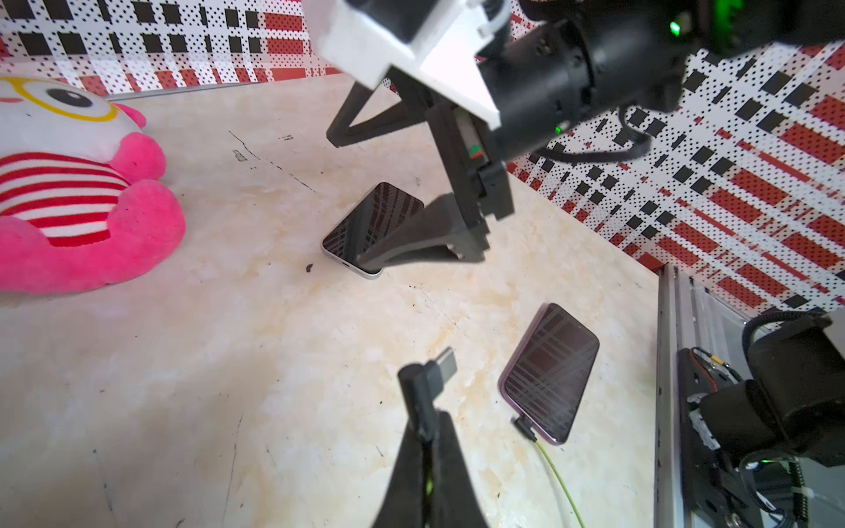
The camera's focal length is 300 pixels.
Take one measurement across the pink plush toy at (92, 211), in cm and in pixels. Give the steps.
True size ≈ 15.5 cm
Edges: (92, 94), (92, 288)
Size in the image = 288 − 94 = 194 px
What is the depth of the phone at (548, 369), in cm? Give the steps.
True size ≈ 7.7 cm
Edges: (517, 351), (583, 391)
Size in the image = √((583 − 517)² + (391 − 351)²) = 77 px
Distance = focal length × true size / size in the image = 300 × 7.7 / 77 = 30.0 cm
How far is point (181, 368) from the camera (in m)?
0.215
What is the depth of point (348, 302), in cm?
29.2
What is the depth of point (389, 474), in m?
0.215
